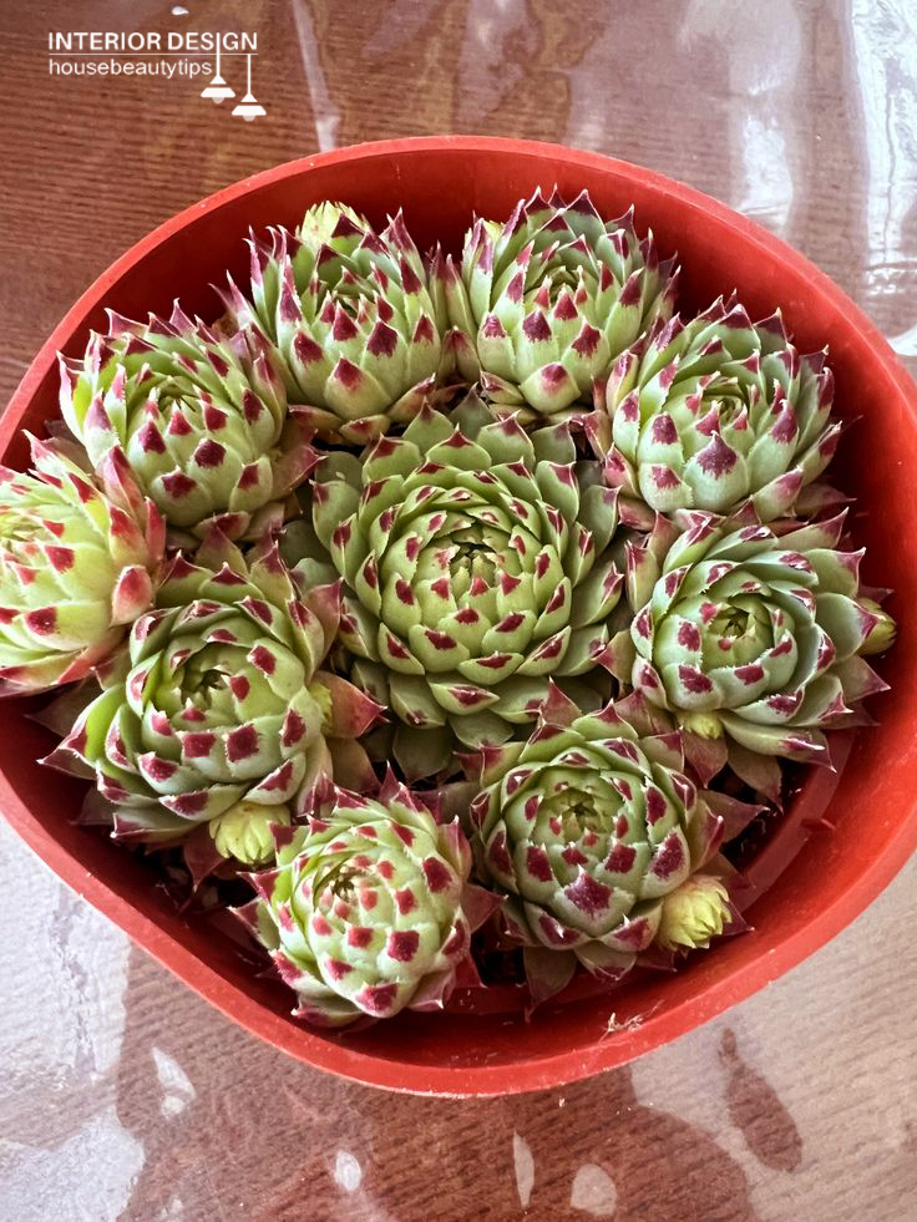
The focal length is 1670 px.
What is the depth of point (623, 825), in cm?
28.8
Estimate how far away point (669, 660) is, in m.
0.298
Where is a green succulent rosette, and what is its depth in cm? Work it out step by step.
Position in the image: (464, 574)
Opposite edges: (464, 743), (467, 402)
Span in the image = sqrt((467 - 464)**2 + (743 - 402)**2) = 341 px
Real span ~ 6.2 cm
Distance from the camera = focal length * real span / span in the image = 1670 * 6.2 / 341 = 30.4 cm
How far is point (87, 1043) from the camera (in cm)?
35.8
